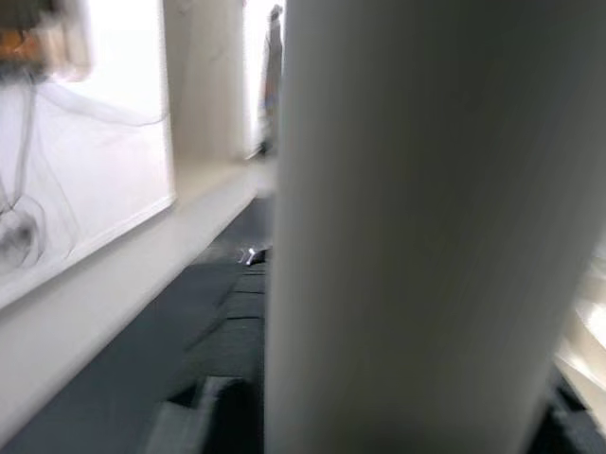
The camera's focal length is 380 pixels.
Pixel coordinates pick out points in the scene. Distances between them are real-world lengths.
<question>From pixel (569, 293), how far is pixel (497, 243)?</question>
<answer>1.5 centimeters</answer>
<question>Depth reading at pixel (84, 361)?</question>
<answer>32.2 centimeters</answer>
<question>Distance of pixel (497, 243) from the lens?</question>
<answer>4.9 centimeters</answer>
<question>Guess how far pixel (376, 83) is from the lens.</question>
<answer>4.4 centimeters</answer>
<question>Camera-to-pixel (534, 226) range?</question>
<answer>4.8 centimeters</answer>
